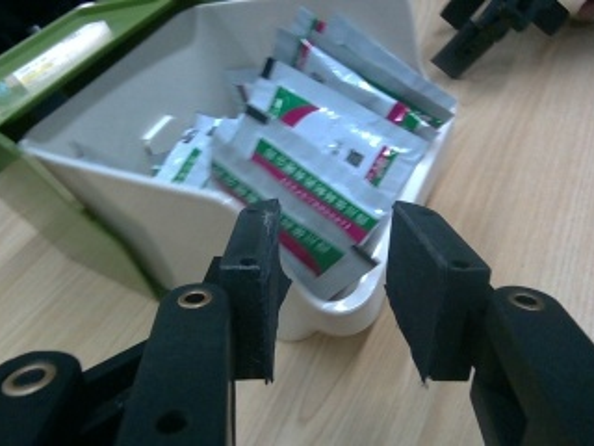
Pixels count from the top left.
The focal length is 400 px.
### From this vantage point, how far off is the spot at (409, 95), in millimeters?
181 mm

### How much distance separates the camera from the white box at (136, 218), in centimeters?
16.4 cm

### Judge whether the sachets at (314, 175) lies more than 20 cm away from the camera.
No

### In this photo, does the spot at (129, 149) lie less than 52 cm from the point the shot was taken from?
Yes

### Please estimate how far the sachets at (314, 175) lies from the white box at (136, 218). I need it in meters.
0.074 m

